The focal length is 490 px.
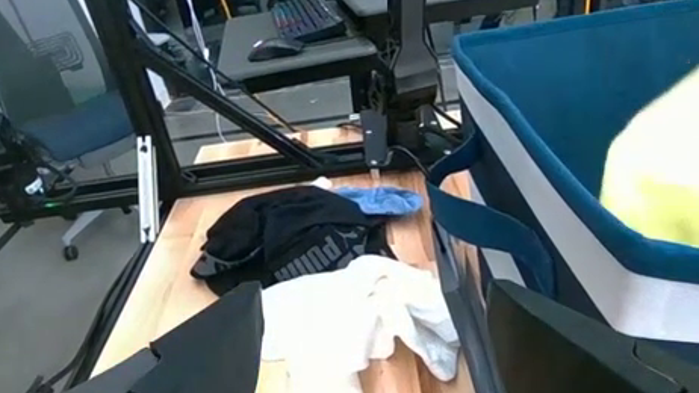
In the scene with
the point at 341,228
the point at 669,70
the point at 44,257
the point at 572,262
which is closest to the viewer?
the point at 572,262

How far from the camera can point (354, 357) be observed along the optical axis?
41.7 centimetres

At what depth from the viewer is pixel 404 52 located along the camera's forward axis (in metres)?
0.627

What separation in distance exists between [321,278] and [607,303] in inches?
13.07

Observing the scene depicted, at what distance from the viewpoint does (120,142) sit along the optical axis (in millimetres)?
2593

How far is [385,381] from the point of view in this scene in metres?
0.423

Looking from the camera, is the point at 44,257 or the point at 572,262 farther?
the point at 44,257

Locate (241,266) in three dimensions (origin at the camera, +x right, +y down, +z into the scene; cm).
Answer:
(-11.8, 7.7, 52.8)

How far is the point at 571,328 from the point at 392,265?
0.411 meters

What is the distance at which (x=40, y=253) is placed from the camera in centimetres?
266.6

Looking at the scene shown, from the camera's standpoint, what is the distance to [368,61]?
1.197 meters

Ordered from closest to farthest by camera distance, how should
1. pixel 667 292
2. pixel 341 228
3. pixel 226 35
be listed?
pixel 667 292 → pixel 341 228 → pixel 226 35

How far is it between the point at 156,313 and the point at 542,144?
0.489m

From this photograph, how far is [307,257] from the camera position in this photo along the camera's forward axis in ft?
1.652

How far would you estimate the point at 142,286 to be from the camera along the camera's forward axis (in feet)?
1.979

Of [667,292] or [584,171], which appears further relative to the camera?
[584,171]

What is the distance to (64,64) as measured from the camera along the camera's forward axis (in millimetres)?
2835

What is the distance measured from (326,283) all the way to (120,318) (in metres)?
0.263

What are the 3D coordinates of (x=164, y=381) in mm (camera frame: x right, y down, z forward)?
(-24, 24, 61)

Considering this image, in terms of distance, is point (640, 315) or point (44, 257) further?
point (44, 257)

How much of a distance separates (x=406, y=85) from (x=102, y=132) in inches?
94.57

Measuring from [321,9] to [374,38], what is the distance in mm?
348

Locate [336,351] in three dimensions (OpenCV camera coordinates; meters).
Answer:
(-0.011, 0.135, 0.421)
